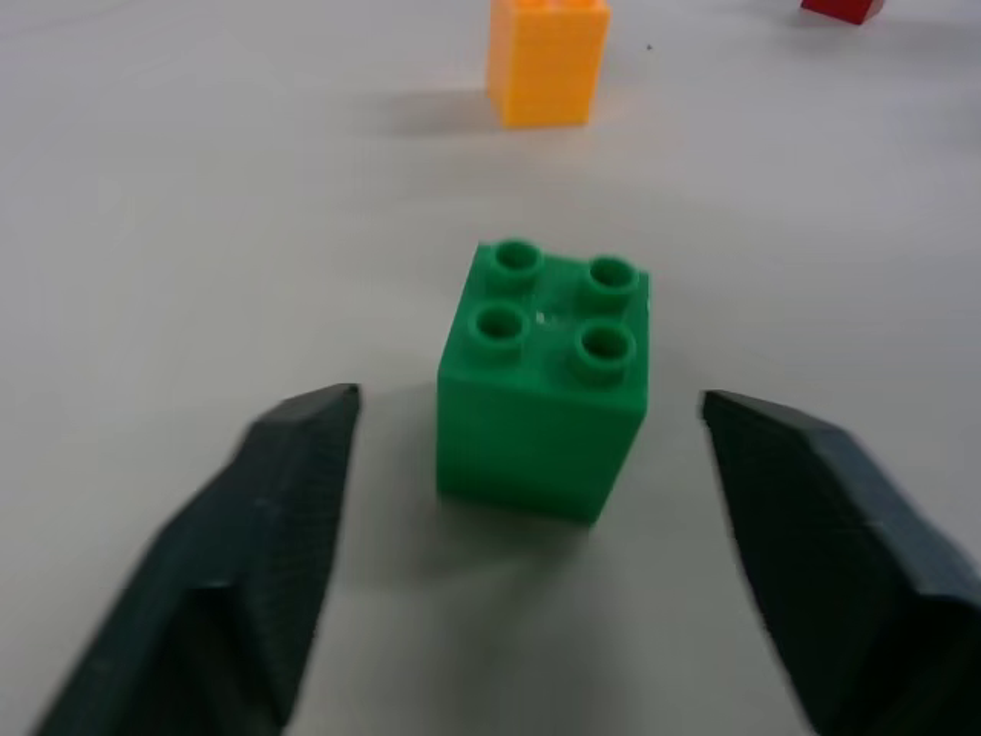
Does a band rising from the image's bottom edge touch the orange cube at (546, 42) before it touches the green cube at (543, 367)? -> No.
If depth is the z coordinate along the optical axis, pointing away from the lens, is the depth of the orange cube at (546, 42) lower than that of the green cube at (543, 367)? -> No.
